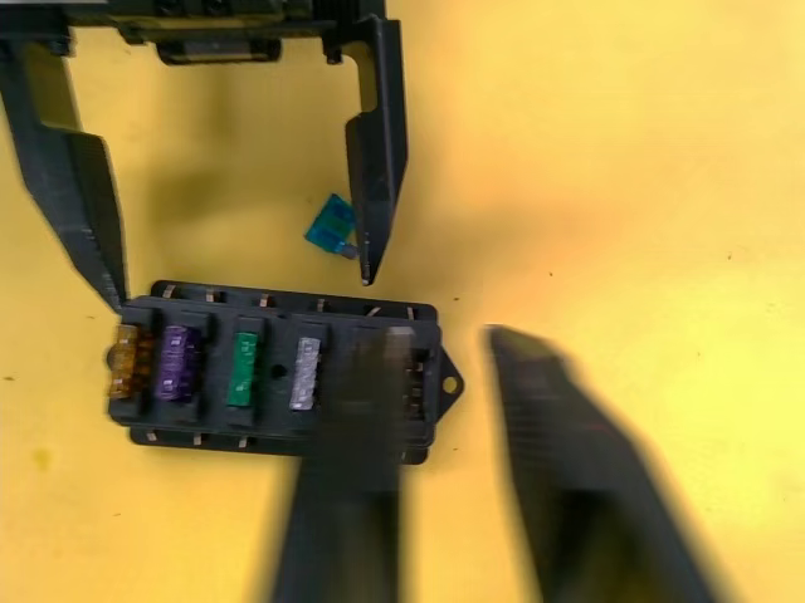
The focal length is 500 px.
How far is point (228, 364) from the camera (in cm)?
14.4
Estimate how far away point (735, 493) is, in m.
0.186
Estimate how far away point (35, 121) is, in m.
0.119
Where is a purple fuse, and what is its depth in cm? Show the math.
Location: (180, 339)
Edge pixels: (174, 401), (183, 327)
Size in the image = sqrt((183 - 174)**2 + (401 - 327)**2) = 75 px
Real size ~ 2.1 cm
Distance = focal length * real size / size in the image = 500 * 2.1 / 75 = 14.0 cm
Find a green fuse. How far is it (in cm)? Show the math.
Location: (247, 339)
Edge pixels: (238, 406), (247, 333)
Size in the image = sqrt((247 - 238)**2 + (406 - 333)**2) = 74 px
Real size ~ 2.0 cm
Distance = focal length * real size / size in the image = 500 * 2.0 / 74 = 13.5 cm
